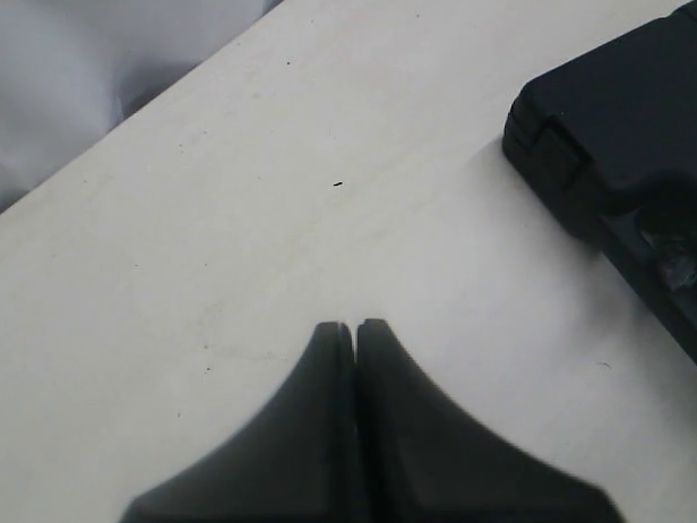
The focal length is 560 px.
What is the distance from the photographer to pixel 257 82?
37.9cm

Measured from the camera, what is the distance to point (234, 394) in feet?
0.99

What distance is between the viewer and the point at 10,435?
0.30 meters

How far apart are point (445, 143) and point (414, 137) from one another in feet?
0.07

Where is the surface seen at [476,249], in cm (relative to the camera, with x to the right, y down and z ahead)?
(7.4, -0.7, 32.1)

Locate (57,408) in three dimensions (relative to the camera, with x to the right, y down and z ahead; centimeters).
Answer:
(-15.5, 7.8, 30.4)

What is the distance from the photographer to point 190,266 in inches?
13.03

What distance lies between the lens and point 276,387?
11.89 inches

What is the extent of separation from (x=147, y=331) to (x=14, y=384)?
7.5 centimetres

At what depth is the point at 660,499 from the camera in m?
0.27

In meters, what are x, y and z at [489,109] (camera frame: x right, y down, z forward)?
(0.091, -0.098, 0.356)

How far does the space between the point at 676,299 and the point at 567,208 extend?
6.7 cm

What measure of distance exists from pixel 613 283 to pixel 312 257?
0.554ft

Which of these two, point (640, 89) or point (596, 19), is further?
point (596, 19)

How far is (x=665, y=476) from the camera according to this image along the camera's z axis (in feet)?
0.90

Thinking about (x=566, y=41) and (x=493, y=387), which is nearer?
(x=493, y=387)

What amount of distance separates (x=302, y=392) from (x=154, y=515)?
0.04m

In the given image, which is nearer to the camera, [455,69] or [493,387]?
[493,387]

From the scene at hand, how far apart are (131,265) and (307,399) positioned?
0.28 metres

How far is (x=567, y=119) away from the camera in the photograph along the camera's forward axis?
0.915ft

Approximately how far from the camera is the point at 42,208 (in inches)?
13.78
